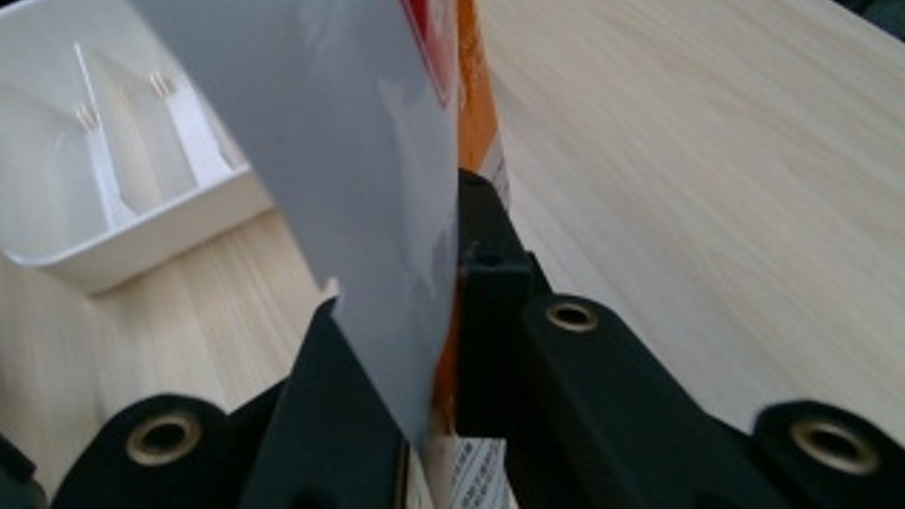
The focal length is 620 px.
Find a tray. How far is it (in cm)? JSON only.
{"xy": [52, 154], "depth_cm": 37.8}
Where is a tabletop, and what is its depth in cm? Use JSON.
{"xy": [690, 112], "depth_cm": 33.9}
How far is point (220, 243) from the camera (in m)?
0.336
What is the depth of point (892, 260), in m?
0.274
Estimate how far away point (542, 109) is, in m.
0.357
